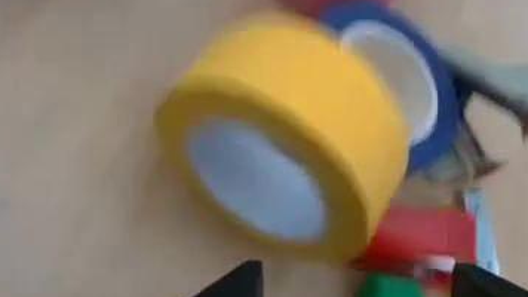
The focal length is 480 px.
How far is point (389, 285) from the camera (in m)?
0.149
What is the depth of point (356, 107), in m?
0.102
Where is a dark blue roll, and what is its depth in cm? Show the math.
Location: (375, 31)
Opposite edges: (360, 1), (446, 152)
Apparent size = √((446 - 360)² + (152 - 1)²) = 174 px
Actual size ≈ 6.0 cm
Distance from the camera = focal length · actual size / apparent size = 480 · 6.0 / 174 = 16.6 cm
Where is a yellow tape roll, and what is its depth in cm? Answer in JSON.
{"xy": [281, 126], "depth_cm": 9.6}
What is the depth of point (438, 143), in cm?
16.5
